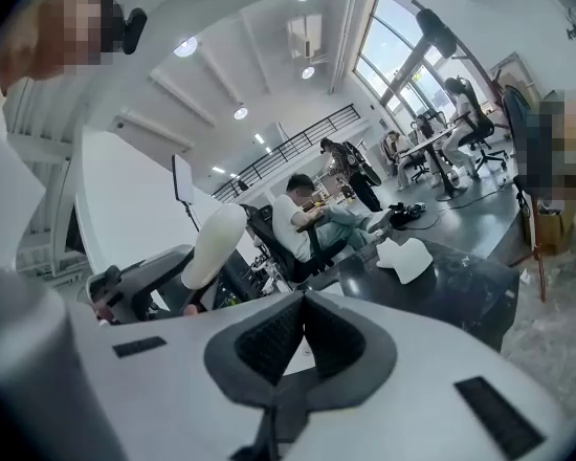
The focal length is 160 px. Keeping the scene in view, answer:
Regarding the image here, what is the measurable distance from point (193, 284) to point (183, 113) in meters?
7.460

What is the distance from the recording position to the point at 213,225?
0.359 ft

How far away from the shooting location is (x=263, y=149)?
700.7 centimetres

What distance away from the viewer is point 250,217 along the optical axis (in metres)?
1.303

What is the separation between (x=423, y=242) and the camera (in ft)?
1.204

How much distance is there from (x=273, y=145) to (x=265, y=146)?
45.8 centimetres

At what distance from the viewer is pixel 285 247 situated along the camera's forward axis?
1.340m

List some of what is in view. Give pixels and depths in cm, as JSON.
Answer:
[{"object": "soap dish", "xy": [403, 257], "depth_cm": 32.0}]

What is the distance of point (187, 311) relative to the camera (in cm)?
13.0

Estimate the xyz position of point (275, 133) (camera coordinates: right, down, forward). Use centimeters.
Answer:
(-62.4, -442.9, 650.9)

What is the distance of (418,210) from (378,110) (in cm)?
529.9

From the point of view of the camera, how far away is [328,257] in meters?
1.274

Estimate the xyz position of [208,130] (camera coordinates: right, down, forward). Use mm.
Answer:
(-3627, -4353, 5944)

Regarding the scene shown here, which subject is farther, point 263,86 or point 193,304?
point 263,86

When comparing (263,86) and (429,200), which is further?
(263,86)

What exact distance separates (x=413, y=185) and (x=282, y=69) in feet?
21.152

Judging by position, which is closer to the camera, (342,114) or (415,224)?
(415,224)

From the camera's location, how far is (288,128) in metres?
6.319
